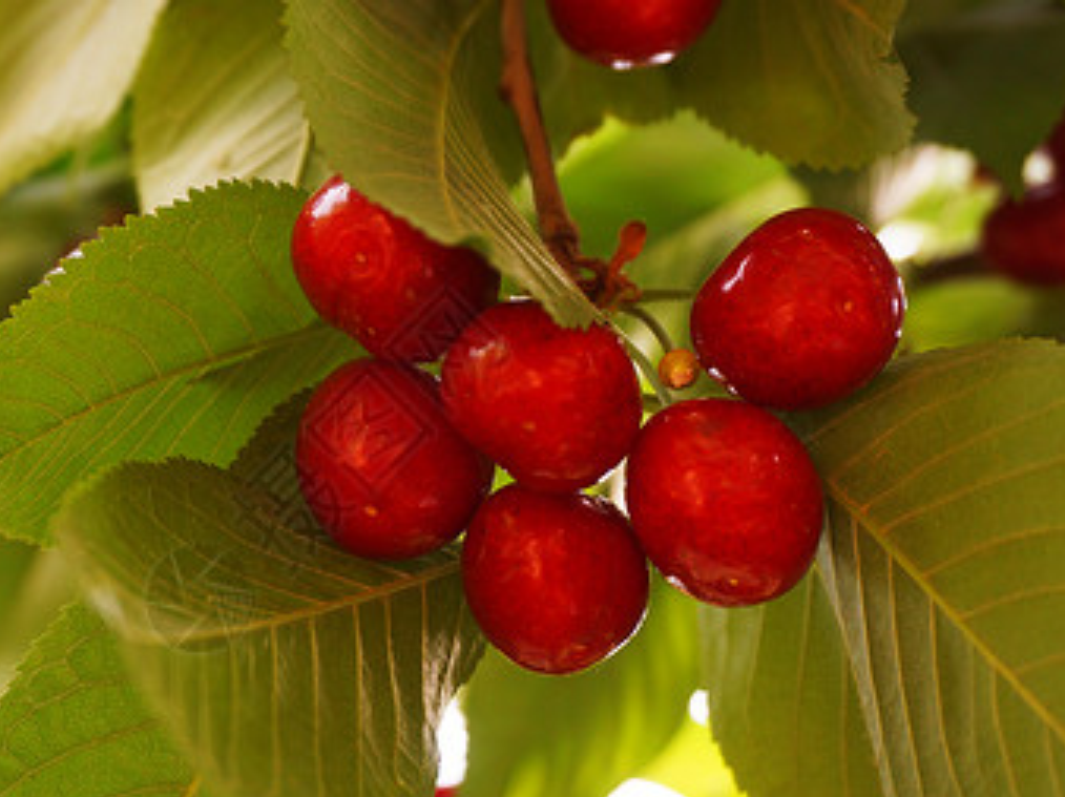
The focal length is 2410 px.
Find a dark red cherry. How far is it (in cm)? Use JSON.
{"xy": [798, 310], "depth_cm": 25.1}
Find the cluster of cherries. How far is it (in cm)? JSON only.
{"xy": [578, 423], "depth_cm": 24.3}
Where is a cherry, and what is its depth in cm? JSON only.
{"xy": [385, 275], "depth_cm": 24.7}
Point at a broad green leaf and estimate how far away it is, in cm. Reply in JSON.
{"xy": [137, 357], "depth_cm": 26.2}
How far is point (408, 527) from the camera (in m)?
0.255
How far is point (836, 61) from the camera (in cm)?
30.2
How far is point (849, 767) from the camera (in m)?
0.279
